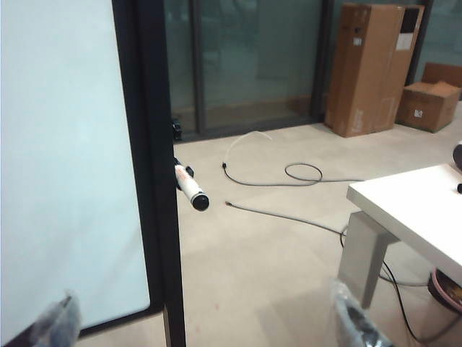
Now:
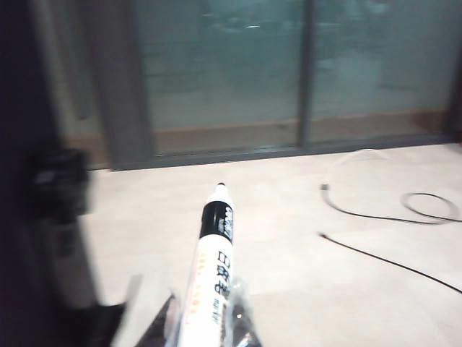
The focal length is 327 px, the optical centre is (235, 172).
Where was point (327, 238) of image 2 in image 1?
[231, 205]
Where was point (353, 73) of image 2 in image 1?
[237, 67]
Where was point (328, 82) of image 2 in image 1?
[218, 74]
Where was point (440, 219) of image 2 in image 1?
[311, 181]
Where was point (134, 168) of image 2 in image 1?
hidden
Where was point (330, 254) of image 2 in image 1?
[235, 217]
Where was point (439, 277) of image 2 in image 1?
[313, 222]
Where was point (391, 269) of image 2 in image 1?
[280, 221]
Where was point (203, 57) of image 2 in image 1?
hidden
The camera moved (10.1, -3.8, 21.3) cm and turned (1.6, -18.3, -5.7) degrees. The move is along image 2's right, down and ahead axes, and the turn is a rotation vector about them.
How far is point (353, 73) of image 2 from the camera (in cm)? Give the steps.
Same point in image 1: (237, 67)
Lens distortion: small
With the camera's turn undone = (237, 67) rotated by (-1.6, 18.3, 5.7) degrees = (356, 77)
Disparity in y = 77 − 73 = 4 px, too small to triangulate
Depth ≈ 201.6 cm
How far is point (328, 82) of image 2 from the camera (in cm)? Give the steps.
Same point in image 1: (218, 74)
Lens distortion: small
With the camera's turn undone = (218, 74) rotated by (-1.6, 18.3, 5.7) degrees = (334, 84)
Disparity in x = 334 − 328 = 6 px, too small to triangulate
Depth ≈ 202.2 cm
